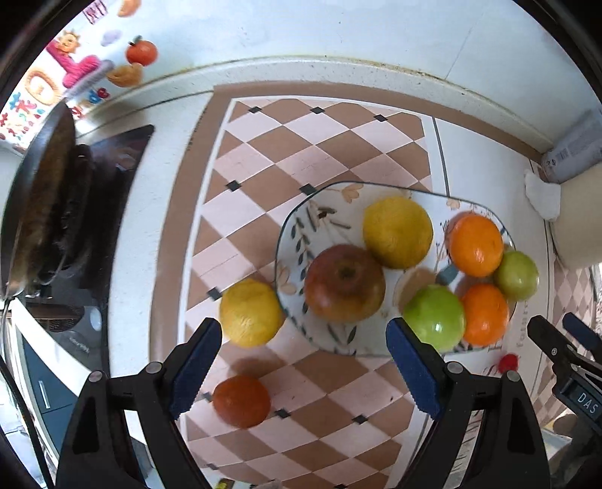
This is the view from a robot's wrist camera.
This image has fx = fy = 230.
Which is nearest the camera out of the surface at (391, 217) and the surface at (312, 315)?
A. the surface at (391, 217) B. the surface at (312, 315)
A
Which is nearest the camera out of the surface at (320, 236) and the surface at (167, 114)?
A. the surface at (320, 236) B. the surface at (167, 114)
A
Which is nearest the camera out of the surface at (466, 293) and the surface at (399, 94)?
A. the surface at (466, 293) B. the surface at (399, 94)
A
Is the surface at (160, 302) at less than 110 millimetres from the camera?
A. No B. Yes
A
Give the 3D distance separating the surface at (167, 114) and the surface at (466, 293).
A. 470 millimetres B. 109 millimetres C. 973 millimetres D. 227 millimetres
A
